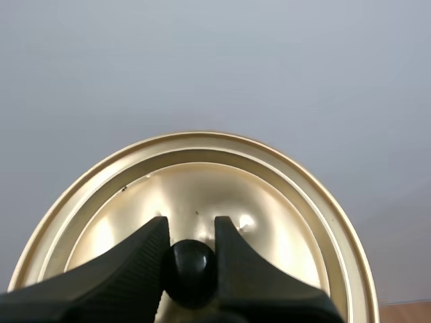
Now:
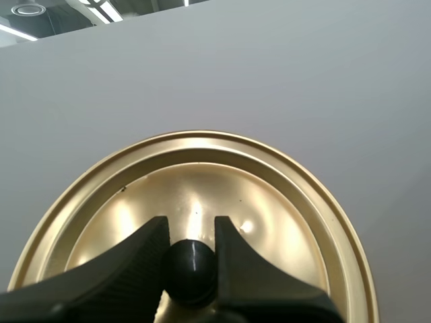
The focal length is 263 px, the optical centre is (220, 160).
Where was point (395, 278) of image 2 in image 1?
[394, 253]
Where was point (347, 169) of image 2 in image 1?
[405, 126]
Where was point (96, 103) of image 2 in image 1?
out of view
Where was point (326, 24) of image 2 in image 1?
out of view
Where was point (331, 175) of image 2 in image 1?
[384, 131]
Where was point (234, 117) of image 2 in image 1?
[289, 12]
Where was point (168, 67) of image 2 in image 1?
out of view
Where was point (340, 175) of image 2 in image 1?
[394, 133]
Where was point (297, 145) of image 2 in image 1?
[360, 79]
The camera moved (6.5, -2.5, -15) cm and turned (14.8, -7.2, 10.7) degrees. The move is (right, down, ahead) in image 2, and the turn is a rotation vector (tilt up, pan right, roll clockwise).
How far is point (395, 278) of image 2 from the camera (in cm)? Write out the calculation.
In image 1: (394, 253)
Lens distortion: small
With the camera's turn undone = (394, 253) rotated by (-14.8, 7.2, -10.7) degrees = (500, 307)
Parallax in x = 500 - 395 = 105 px
Pixels from centre = 500 - 220 = 280 px
Depth = (focal length * move right - pixels from centre * move ahead) / parallax = (263 * 6.5 - 280 * (-15)) / 105 = (1709.5 - (-4200)) / 105 = 5909.5 / 105 = 56.3 cm
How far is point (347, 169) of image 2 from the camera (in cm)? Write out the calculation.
In image 1: (405, 126)
Lens distortion: small
With the camera's turn undone = (405, 126) rotated by (-14.8, 7.2, -10.7) degrees = (451, 154)
Parallax in x = 451 - 347 = 104 px
Pixels from centre = 451 - 220 = 231 px
Depth = (focal length * move right - pixels from centre * move ahead) / parallax = (263 * 6.5 - 231 * (-15)) / 104 = (1709.5 - (-3465)) / 104 = 5174.5 / 104 = 49.8 cm
